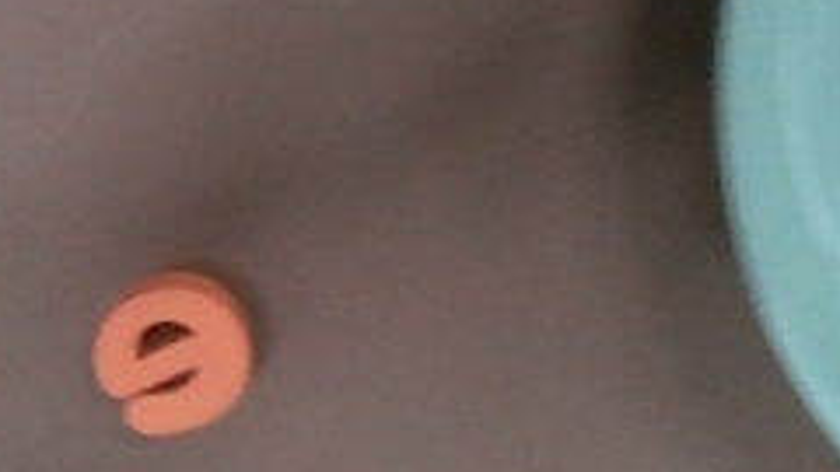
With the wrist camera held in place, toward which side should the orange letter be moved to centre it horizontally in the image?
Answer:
right
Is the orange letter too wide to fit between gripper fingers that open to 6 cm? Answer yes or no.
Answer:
no
